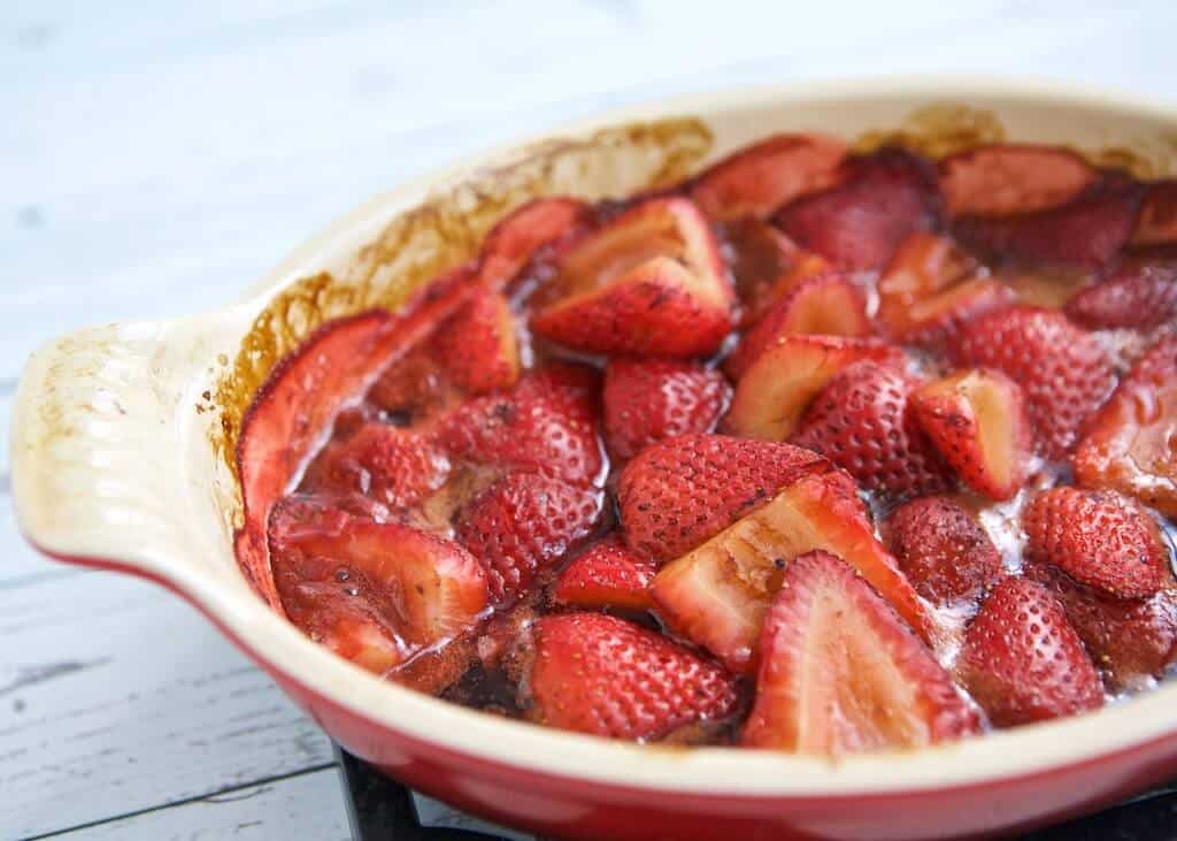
(1) Give an estimate of the distance between the sliced strawberry located at (759, 557) and the spot at (579, 145). I need it in centimetres. Return JSON.
Solution: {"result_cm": 9.6}
(2) Distance, the spot at (906, 450) to the spot at (975, 170) (centimetres)? Return JSON.
Solution: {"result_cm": 7.3}
(3) Estimate depth: the spot at (975, 170). I need it in centimetres. Return JSON.
Solution: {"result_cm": 34.4}
(4) Please determine whether the sliced strawberry located at (759, 557) is closer to the camera than the spot at (579, 145). Return JSON.
Solution: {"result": true}
